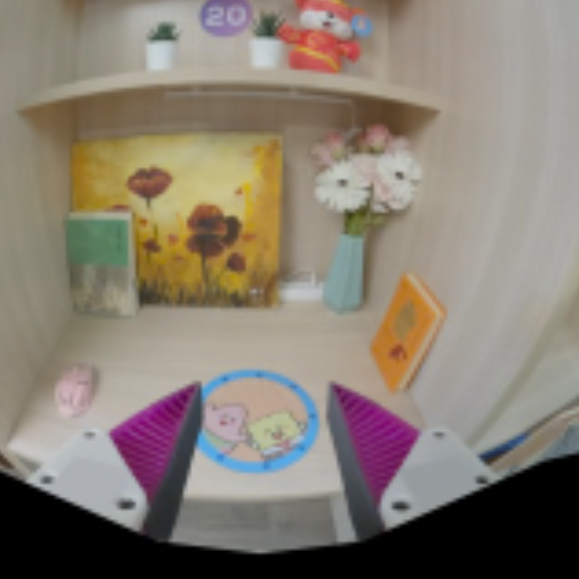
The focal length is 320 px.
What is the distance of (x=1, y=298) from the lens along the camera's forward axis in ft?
1.247

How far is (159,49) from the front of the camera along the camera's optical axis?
1.229 feet

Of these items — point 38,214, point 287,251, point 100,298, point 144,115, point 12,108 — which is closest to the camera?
point 12,108

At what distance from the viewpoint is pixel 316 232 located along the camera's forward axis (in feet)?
2.606

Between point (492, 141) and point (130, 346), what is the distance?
0.745 m

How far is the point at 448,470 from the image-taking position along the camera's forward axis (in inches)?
3.03

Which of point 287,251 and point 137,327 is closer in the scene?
point 137,327

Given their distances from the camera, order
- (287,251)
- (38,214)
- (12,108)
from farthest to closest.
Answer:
1. (287,251)
2. (38,214)
3. (12,108)

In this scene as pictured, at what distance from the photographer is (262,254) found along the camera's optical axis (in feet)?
2.340

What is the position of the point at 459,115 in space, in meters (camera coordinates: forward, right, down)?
(0.387, 0.271, -0.258)

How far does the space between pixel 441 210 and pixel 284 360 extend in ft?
1.337

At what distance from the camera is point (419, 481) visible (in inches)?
2.96

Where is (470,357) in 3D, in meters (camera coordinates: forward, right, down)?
(0.410, 0.268, 0.104)

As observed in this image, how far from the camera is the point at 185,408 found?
0.123 m

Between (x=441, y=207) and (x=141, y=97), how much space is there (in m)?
0.657

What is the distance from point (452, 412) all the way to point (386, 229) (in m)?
0.420

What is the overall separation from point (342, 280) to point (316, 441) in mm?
362

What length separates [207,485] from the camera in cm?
39.6

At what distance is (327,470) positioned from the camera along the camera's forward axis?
0.438 meters

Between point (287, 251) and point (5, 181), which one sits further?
point (287, 251)

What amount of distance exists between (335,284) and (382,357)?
0.670 feet

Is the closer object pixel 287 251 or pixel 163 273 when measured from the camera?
pixel 163 273

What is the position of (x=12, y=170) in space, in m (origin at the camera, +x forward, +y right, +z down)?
(0.370, -0.482, -0.199)
